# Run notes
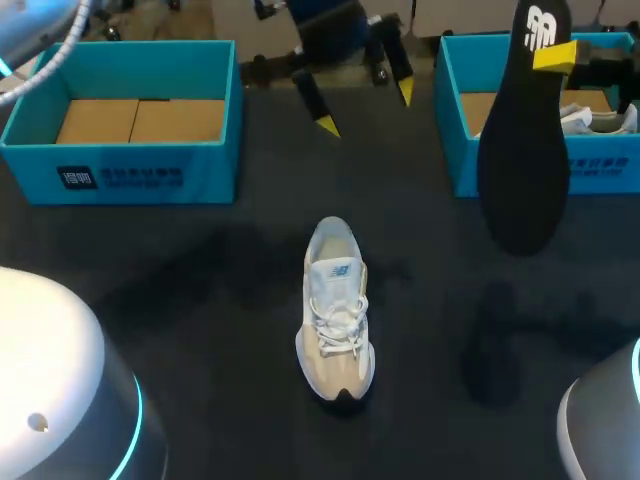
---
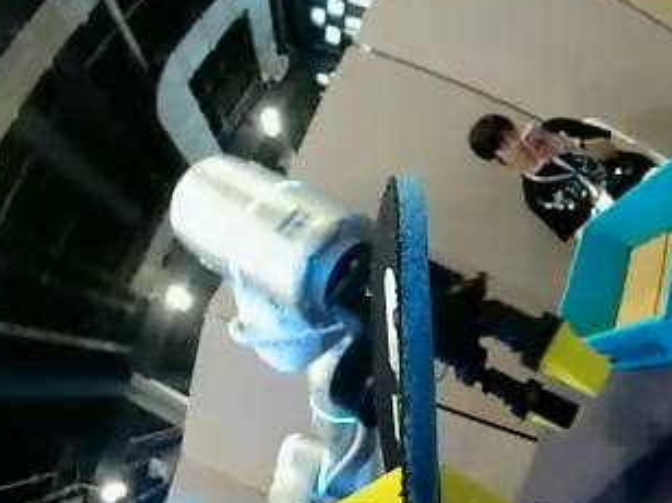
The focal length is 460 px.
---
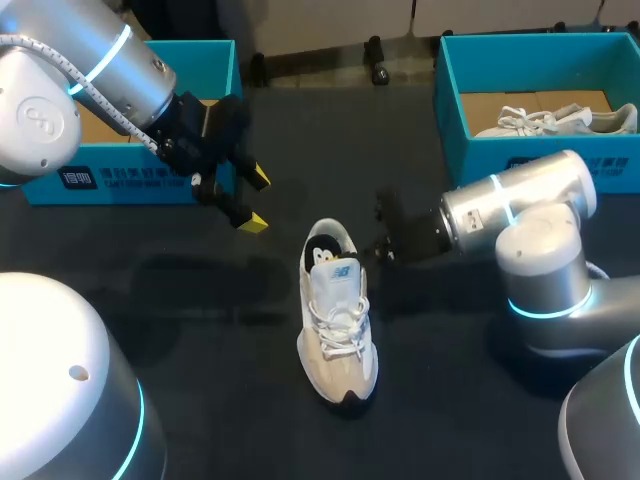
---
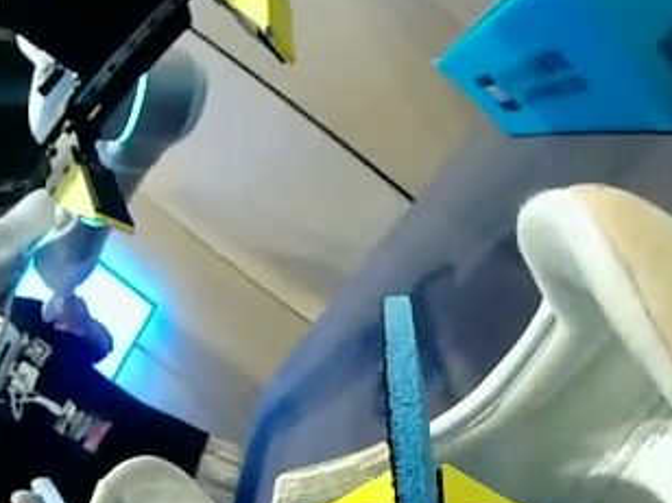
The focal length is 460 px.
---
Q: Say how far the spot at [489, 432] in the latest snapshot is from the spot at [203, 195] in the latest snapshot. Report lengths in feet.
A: about 6.0 feet
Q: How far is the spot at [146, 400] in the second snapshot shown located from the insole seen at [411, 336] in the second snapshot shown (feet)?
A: about 22.1 feet
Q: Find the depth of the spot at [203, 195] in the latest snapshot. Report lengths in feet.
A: about 6.0 feet
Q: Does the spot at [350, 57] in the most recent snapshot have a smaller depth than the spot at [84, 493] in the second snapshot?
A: yes
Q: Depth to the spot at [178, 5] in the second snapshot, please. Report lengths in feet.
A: about 15.4 feet
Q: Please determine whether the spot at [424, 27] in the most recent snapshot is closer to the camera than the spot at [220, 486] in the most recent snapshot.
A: no
